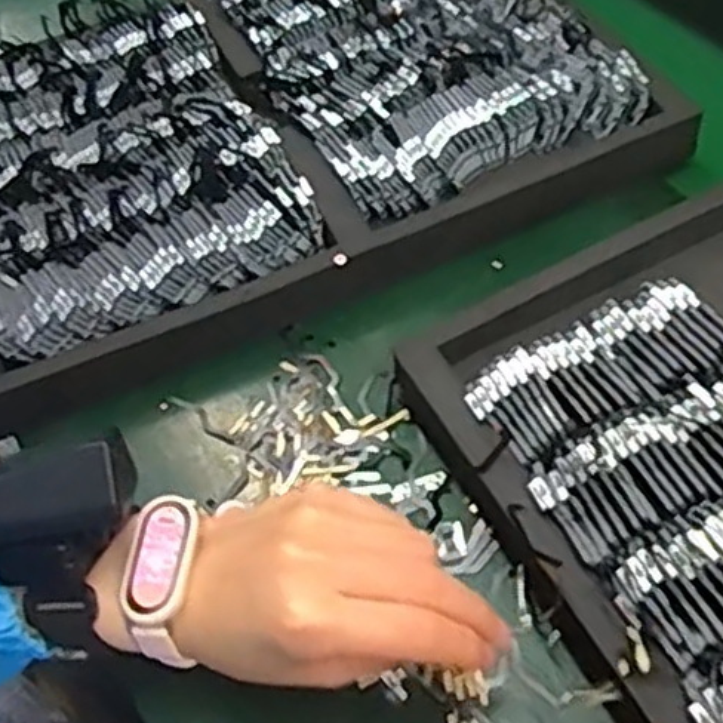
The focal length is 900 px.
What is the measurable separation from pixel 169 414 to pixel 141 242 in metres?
0.10

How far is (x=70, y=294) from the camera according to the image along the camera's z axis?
471 millimetres

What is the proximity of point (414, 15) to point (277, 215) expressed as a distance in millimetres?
190

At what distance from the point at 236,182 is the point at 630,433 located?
0.848 feet

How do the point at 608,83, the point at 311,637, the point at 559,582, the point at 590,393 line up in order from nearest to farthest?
1. the point at 311,637
2. the point at 559,582
3. the point at 590,393
4. the point at 608,83

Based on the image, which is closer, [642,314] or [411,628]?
[411,628]

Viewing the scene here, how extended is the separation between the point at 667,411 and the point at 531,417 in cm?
5.8

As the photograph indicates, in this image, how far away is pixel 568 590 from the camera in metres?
0.36

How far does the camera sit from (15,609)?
0.34 metres

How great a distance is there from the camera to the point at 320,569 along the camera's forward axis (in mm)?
312

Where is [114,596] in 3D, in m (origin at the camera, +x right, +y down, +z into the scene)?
(-0.093, 0.087, 0.344)

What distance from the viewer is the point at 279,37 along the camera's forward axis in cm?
58.0

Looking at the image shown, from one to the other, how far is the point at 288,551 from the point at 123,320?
208 millimetres

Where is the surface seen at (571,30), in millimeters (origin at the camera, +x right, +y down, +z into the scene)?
(133, -211, 563)

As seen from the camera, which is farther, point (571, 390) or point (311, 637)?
point (571, 390)

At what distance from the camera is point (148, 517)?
1.160 ft

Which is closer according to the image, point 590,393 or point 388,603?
point 388,603

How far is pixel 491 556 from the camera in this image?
0.41 m

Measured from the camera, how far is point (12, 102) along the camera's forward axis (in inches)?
22.34

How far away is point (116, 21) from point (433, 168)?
285 mm

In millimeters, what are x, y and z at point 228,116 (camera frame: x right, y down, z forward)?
(-83, -153, 547)

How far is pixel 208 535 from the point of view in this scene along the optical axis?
0.36m

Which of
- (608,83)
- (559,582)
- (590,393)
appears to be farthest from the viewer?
(608,83)
